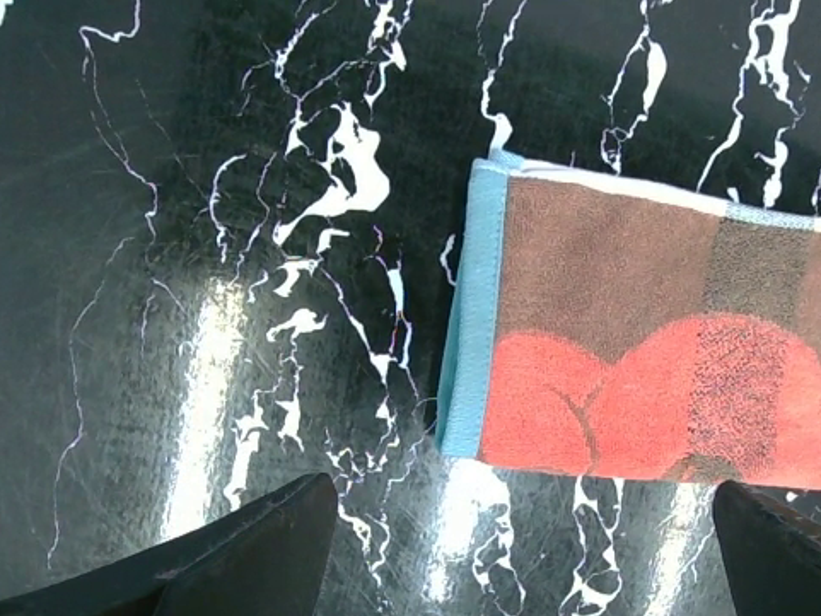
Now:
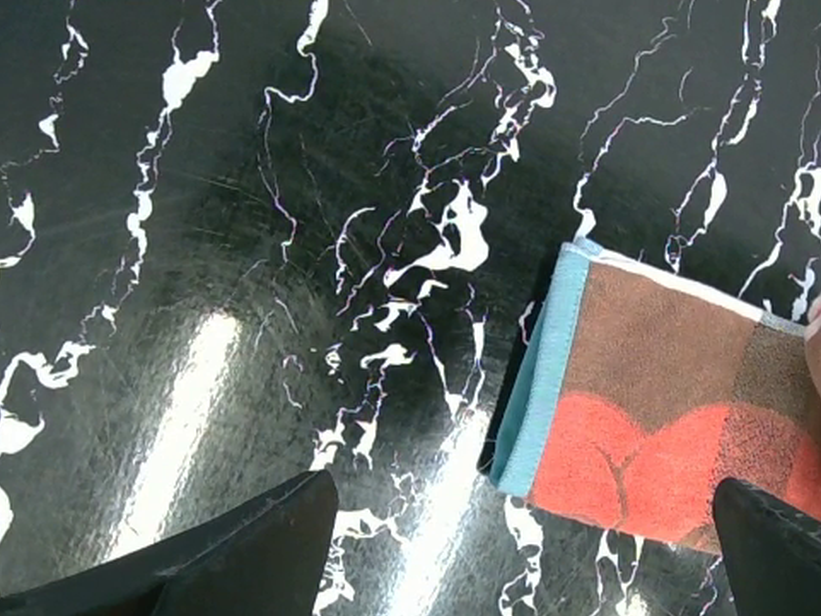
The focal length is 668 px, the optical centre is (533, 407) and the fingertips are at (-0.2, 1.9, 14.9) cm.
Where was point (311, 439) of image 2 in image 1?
[229, 429]
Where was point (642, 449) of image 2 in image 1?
[605, 383]
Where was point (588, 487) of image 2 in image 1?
[547, 435]
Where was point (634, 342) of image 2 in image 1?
[576, 263]
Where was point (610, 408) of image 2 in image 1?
[560, 343]
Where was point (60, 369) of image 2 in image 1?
out of view
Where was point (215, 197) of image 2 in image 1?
[55, 172]
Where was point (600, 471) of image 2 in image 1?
[560, 414]
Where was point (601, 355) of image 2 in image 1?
[540, 285]
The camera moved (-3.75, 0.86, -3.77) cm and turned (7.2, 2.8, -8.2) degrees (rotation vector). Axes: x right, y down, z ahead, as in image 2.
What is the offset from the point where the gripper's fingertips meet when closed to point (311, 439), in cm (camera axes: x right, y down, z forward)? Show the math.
Match in image 1: (229, 429)
Lens distortion: small
With the camera's turn undone = (229, 429) rotated by (-7.2, -2.8, 8.2) degrees = (180, 467)
Disparity in x = 180 - 311 = -131 px
Pixels from centre = 180 - 533 = -353 px
Depth = (focal length * move right - pixels from centre * move ahead) / disparity = (668 * (-3.75) - (-353) * (-3.77)) / (-131) = (-2505 - 1330.81) / (-131) = -3835.81 / (-131) = 29.3 cm
Right of the camera = (x - centre x) * depth / focal length = (311 - 533) * 29.3 / 668 = -9.7 cm
Down from the camera = (y - centre y) * depth / focal length = (439 - 407) * 29.3 / 668 = 1.4 cm
From the fingertips = (right, down, depth) - fingertips = (-9.7, 1.4, 29.3) - (-0.2, 1.9, 14.9) = (-9.5, -0.5, 14.4) cm
If I closed now, would that point be between the fingertips? no
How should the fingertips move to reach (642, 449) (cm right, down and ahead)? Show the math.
Match in image 1: (605, 383)
Lens distortion: small
With the camera's turn undone = (605, 383) rotated by (-7.2, -2.8, 8.2) degrees = (569, 475)
Disparity in x = 569 - 642 = -73 px
Pixels from centre = 569 - 533 = 36 px
Depth = (focal length * move right - pixels from centre * move ahead) / disparity = (668 * (-3.75) - 36 * (-3.77)) / (-73) = (-2505 - (-135.72)) / (-73) = -2369.28 / (-73) = 32.5 cm
Right of the camera = (x - centre x) * depth / focal length = (642 - 533) * 32.5 / 668 = 5.3 cm
Down from the camera = (y - centre y) * depth / focal length = (449 - 407) * 32.5 / 668 = 2.0 cm
From the fingertips = (right, down, depth) - fingertips = (5.3, 2.0, 32.5) - (-0.2, 1.9, 14.9) = (5.5, 0.1, 17.6) cm
If I closed now, would that point be between the fingertips? no
